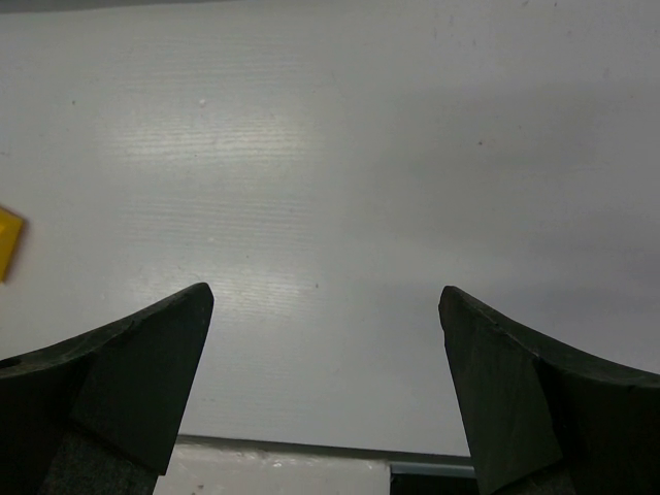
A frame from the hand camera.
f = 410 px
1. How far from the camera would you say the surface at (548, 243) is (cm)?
approx. 30.0 cm
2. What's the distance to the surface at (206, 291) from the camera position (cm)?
approx. 14.8 cm
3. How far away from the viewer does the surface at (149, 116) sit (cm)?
approx. 31.9 cm
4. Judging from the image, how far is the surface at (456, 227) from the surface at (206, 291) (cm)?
approx. 21.1 cm
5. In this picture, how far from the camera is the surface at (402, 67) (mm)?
approx. 296 mm
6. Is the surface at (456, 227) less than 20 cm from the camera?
no
